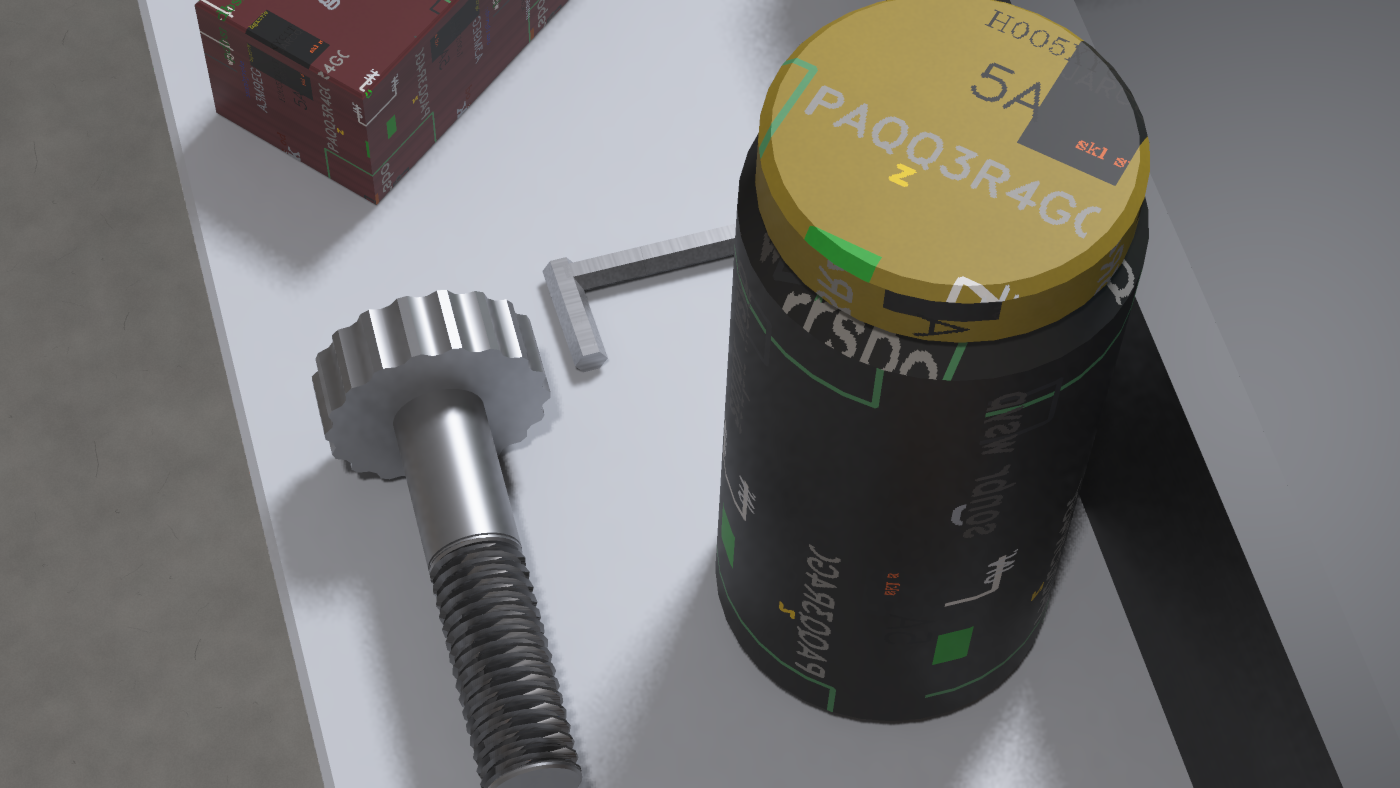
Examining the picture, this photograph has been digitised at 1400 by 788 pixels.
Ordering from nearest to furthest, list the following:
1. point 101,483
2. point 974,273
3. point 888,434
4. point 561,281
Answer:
1. point 974,273
2. point 888,434
3. point 561,281
4. point 101,483

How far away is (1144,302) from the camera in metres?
0.511

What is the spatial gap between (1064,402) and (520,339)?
13.9 centimetres

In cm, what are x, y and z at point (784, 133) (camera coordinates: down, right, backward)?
(-4.3, 1.4, -43.3)

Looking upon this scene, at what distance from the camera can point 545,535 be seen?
0.566 m

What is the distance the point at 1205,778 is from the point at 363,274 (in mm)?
218

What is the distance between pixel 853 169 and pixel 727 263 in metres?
0.178

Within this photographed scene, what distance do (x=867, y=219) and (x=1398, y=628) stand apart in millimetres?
194

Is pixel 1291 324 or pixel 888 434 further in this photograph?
pixel 1291 324

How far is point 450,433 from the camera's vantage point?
539 mm

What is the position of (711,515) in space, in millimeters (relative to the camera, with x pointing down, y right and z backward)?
(26, 2, -569)

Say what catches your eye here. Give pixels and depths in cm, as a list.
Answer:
- jar (921, 346): 43.0 cm
- hex key (617, 270): 59.7 cm

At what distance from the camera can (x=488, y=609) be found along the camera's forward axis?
0.518 metres

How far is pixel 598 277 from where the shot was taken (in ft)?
1.956

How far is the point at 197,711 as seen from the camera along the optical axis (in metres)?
1.262

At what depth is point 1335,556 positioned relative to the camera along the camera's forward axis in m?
0.564

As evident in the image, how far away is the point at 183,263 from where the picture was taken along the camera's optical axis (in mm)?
1405

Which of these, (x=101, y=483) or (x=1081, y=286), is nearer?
(x=1081, y=286)
